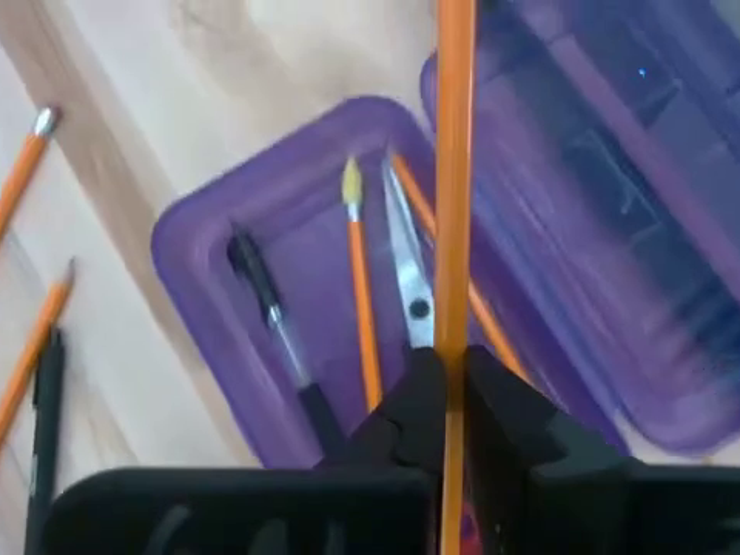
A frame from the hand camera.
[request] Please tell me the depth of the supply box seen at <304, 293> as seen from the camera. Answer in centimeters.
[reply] 26.0 cm
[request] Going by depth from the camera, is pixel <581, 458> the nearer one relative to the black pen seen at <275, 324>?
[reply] yes
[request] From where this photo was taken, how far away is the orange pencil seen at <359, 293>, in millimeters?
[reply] 254 mm
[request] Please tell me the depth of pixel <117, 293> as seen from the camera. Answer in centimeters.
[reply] 27.2 cm
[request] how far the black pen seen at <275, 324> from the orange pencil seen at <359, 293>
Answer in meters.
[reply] 0.046 m
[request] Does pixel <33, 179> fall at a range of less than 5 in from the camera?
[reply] no
